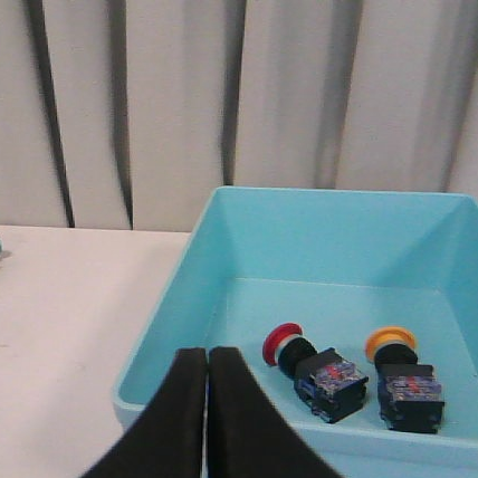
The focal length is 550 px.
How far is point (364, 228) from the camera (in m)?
0.531
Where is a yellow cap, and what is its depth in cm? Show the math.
Pixel: (391, 334)
Endpoints: (366, 347), (413, 333)
Size in pixels = √((413 - 366)² + (347 - 333)²) = 49 px
Physical size ≈ 3.6 cm
Distance = focal length · physical size / size in pixels = 550 · 3.6 / 49 = 40.4 cm
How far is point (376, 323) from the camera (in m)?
0.505
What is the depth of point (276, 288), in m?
0.559
